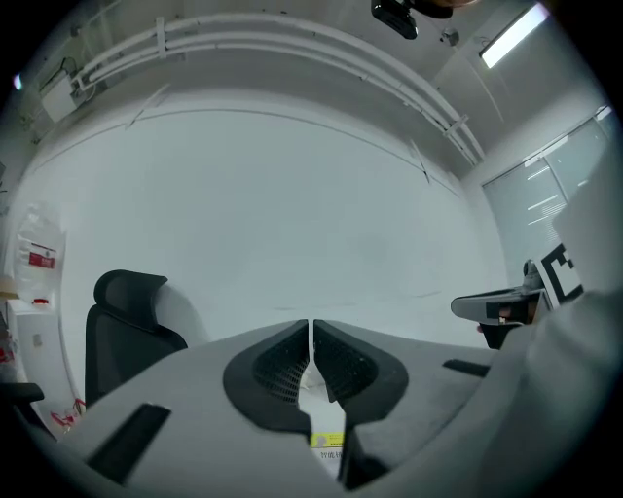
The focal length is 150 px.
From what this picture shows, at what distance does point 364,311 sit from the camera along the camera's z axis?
0.573 m

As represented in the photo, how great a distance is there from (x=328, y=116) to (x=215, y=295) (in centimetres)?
140.9

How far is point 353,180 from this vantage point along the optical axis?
0.757 metres

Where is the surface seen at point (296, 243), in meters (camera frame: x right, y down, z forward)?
(-0.057, -0.022, 0.565)

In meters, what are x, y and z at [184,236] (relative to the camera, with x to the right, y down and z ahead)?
(-0.466, -0.046, 0.444)

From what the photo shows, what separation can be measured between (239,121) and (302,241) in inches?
32.39

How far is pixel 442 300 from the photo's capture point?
2.458 feet

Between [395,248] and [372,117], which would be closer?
[395,248]

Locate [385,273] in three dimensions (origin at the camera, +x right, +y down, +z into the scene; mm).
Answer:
(359, 118, 656)

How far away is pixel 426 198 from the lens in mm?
989

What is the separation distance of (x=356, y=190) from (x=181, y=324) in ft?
3.171

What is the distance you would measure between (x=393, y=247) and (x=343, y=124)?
100.8 centimetres

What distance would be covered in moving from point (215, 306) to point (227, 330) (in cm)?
8.7

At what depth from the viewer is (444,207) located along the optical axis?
1.079 m

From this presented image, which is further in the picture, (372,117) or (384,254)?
(372,117)

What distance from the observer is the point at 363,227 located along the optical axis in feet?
2.253

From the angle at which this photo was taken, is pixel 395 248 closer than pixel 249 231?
No

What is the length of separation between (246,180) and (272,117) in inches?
21.96

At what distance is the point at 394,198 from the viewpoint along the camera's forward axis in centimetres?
83.1

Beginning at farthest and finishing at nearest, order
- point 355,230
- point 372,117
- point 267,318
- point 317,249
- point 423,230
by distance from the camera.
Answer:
1. point 372,117
2. point 423,230
3. point 355,230
4. point 317,249
5. point 267,318

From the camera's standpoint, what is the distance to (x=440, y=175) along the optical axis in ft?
4.399

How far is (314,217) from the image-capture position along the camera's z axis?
62.0cm

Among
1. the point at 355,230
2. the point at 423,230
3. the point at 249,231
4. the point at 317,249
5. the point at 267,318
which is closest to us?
the point at 267,318
